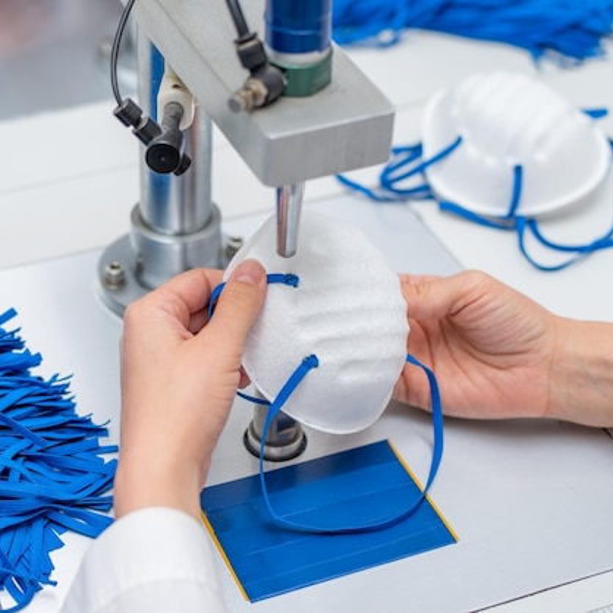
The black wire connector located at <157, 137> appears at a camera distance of 39.3 inches.
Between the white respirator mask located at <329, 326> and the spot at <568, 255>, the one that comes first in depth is the white respirator mask located at <329, 326>.
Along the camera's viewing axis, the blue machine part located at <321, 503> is 44.7 inches out.
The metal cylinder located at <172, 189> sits 47.5 inches from the camera.
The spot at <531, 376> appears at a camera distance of 46.4 inches.
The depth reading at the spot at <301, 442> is 46.0 inches.
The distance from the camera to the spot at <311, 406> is 42.9 inches.
